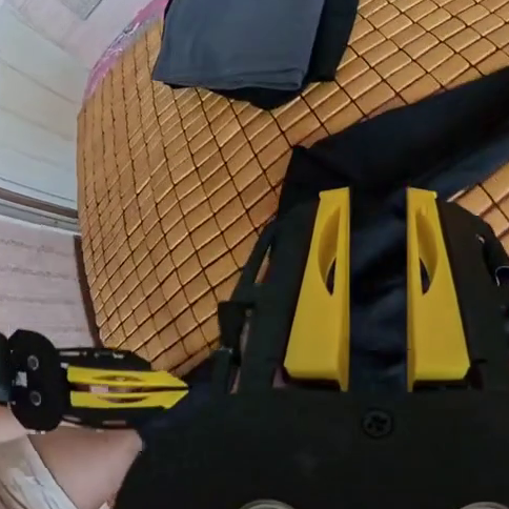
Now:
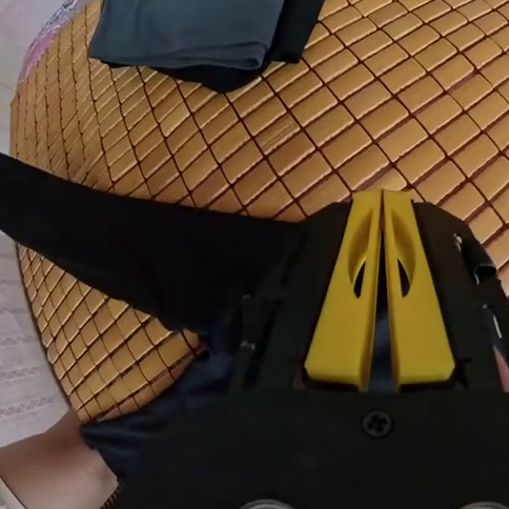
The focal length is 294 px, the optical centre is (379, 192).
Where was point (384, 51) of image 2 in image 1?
[404, 69]
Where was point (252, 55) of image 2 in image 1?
[292, 79]
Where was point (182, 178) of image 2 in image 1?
[233, 181]
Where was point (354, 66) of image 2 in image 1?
[378, 84]
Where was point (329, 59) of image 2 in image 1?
[357, 78]
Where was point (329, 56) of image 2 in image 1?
[357, 76]
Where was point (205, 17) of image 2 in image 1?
[250, 47]
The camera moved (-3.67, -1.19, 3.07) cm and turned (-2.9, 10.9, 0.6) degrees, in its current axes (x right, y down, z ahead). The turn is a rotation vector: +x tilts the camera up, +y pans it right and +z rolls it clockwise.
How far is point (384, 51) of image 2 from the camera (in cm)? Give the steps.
In image 1: (404, 69)
Lens distortion: too large to triangulate
Depth by eye ≈ 26.8 cm
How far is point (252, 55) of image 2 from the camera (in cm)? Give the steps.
In image 1: (292, 79)
Lens distortion: too large to triangulate
Depth by eye ≈ 23.0 cm
